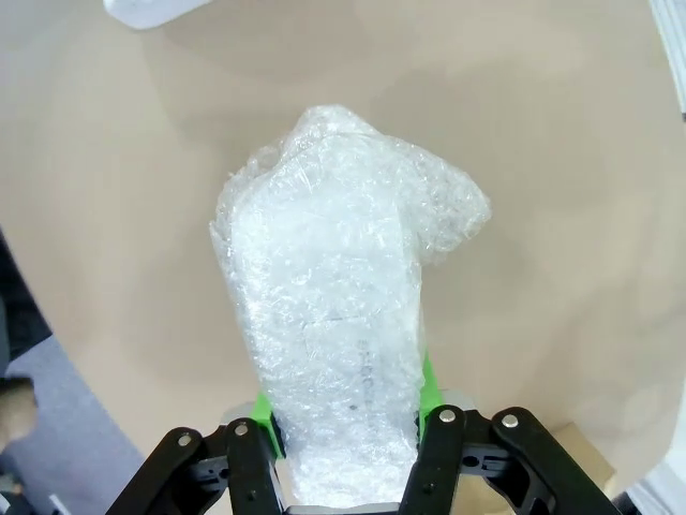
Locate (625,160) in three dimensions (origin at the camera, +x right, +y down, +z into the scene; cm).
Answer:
(23.3, -8.6, 25.7)

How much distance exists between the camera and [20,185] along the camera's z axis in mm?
215

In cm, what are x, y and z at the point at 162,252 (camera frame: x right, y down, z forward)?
(-12.4, -0.7, 24.5)

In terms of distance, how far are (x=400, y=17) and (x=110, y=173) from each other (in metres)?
0.215

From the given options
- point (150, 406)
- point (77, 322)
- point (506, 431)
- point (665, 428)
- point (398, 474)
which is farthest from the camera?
point (665, 428)

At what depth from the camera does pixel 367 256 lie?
0.323 feet

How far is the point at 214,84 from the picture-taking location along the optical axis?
0.707 feet

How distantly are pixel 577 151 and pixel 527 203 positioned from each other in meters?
0.060

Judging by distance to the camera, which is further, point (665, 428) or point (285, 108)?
point (665, 428)

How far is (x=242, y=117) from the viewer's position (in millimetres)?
224

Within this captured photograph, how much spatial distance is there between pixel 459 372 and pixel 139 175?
0.916 feet

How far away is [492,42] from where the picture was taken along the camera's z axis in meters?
0.222

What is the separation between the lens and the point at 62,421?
1340mm

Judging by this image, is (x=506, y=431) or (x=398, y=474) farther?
(x=398, y=474)

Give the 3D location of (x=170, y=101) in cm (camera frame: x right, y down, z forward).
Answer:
(-11.1, -10.3, 21.5)

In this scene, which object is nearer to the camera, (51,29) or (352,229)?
(352,229)

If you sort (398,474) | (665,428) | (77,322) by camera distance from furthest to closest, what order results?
(665,428), (77,322), (398,474)

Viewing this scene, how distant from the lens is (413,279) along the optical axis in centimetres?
10.3

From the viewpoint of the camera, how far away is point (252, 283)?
101 mm

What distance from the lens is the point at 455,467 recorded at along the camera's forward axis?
0.084 metres

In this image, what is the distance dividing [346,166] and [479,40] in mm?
197

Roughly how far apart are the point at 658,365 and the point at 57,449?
222.5 centimetres
